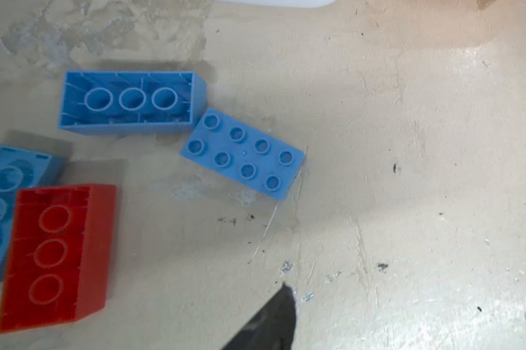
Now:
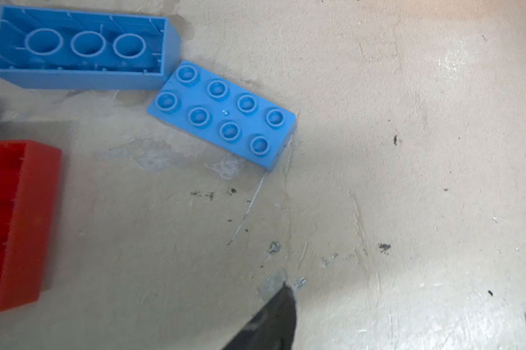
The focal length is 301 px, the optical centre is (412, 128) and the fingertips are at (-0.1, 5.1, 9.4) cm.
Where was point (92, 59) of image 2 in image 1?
[136, 111]
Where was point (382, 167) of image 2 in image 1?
[382, 193]
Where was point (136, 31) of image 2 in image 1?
[170, 83]
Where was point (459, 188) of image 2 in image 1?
[453, 212]
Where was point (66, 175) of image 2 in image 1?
[120, 205]
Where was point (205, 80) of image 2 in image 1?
[226, 126]
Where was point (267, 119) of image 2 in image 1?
[278, 159]
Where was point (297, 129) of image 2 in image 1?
[306, 161]
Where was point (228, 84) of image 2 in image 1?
[245, 129]
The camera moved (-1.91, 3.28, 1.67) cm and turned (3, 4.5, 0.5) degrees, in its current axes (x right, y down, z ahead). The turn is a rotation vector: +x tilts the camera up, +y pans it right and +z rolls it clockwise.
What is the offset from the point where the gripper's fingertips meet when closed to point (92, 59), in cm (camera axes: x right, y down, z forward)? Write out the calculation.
Same point in image 1: (136, 111)
Lens distortion: small
With the camera's turn undone = (136, 111) rotated by (-3, -4.5, -0.5) degrees = (89, 129)
Shift in y = 129 − 59 = 70 px
Pixels from centre = 129 − 128 = 1 px
Depth = (focal length × move down − pixels from centre × move ahead) ÷ shift = (301 × 3.28 − 1 × 1.67) ÷ 70 = (987.28 − 1.67) ÷ 70 = 985.61 ÷ 70 = 14.1 cm
Right of the camera ≈ -15.0 cm
Down from the camera ≈ -3.0 cm
Offset = (right, down, depth) − fingertips = (-15.0, -3.0, 14.1) − (-0.1, 5.1, 9.4) = (-14.9, -8.1, 4.7) cm
Between the fingers? no
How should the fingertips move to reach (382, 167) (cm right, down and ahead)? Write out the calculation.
Same point in image 1: (382, 193)
Lens distortion: small
With the camera's turn undone = (382, 193) rotated by (-3, -4.5, -0.5) degrees = (358, 211)
Shift in y = 211 − 167 = 44 px
Pixels from centre = 211 − 128 = 83 px
Depth = (focal length × move down − pixels from centre × move ahead) ÷ shift = (301 × 3.28 − 83 × 1.67) ÷ 44 = (987.28 − 138.61) ÷ 44 = 848.67 ÷ 44 = 19.3 cm
Right of the camera = (x − centre x) × depth ÷ focal length = (382 − 412) × 19.3 ÷ 301 = -1.9 cm
Down from the camera = (y − centre y) × depth ÷ focal length = (167 − 128) × 19.3 ÷ 301 = 2.5 cm
Offset = (right, down, depth) − fingertips = (-1.9, 2.5, 19.3) − (-0.1, 5.1, 9.4) = (-1.8, -2.6, 9.9) cm
Between the fingers? no
